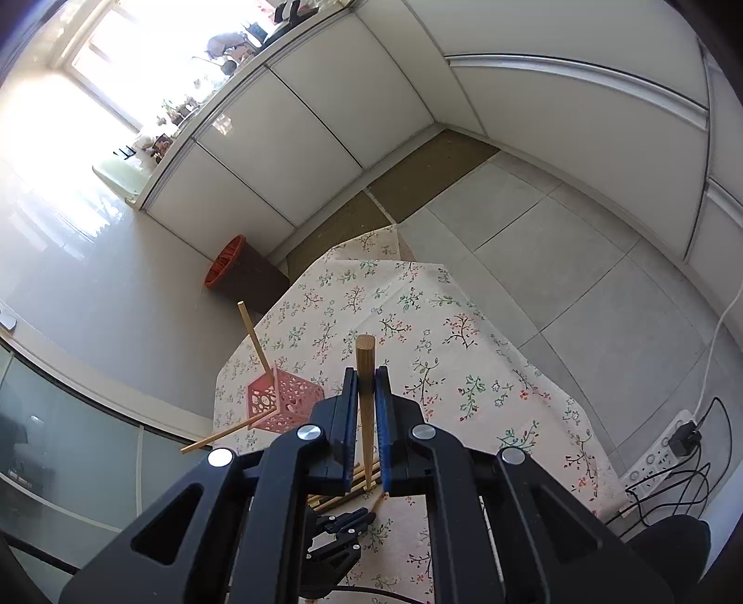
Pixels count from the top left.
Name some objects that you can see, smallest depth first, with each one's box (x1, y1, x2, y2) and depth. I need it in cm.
1. pink plastic basket: [246, 368, 325, 433], 37.6 cm
2. white kitchen cabinet: [271, 14, 433, 168], 83.6 cm
3. white kitchen cabinet: [199, 71, 361, 226], 95.8 cm
4. brown trash bin: [204, 235, 290, 314], 102.3 cm
5. white kitchen cabinet: [148, 144, 294, 260], 102.9 cm
6. brown floor mat: [369, 130, 499, 223], 106.8 cm
7. brown floor mat: [287, 191, 390, 283], 115.9 cm

